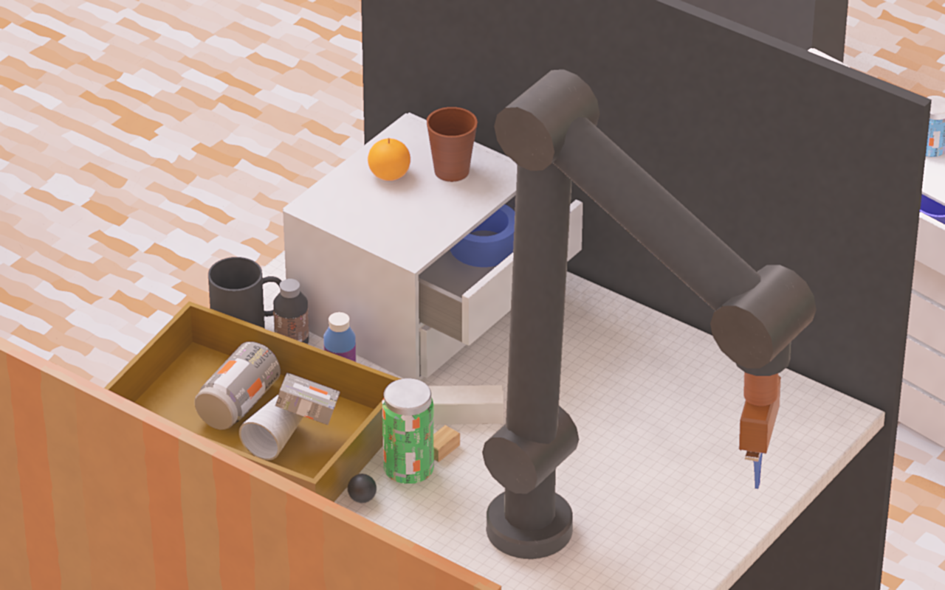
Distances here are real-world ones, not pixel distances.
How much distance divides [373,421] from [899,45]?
2.788 m

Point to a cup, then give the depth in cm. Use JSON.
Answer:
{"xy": [451, 142], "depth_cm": 525.3}

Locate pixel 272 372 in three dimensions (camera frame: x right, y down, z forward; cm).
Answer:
(-29.8, 11.5, 522.0)

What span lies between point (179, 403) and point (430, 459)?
411 millimetres

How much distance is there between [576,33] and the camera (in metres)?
5.209

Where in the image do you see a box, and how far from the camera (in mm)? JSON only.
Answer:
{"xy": [307, 399], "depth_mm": 5091}

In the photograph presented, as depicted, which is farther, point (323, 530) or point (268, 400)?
point (268, 400)

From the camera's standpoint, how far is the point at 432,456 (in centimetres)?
509.2

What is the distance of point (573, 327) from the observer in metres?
5.381

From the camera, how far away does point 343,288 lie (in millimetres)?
5263

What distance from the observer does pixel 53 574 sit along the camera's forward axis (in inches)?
191.90

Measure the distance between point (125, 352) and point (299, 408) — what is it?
172.7 cm

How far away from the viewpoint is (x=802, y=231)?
514.5 cm

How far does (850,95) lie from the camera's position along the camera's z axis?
4.946 m

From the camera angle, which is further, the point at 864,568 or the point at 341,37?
the point at 341,37

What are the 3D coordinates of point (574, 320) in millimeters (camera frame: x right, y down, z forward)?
(156, 39, 5394)

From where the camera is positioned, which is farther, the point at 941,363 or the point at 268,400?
the point at 941,363

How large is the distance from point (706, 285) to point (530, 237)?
11.05 inches

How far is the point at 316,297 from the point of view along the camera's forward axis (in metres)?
5.316
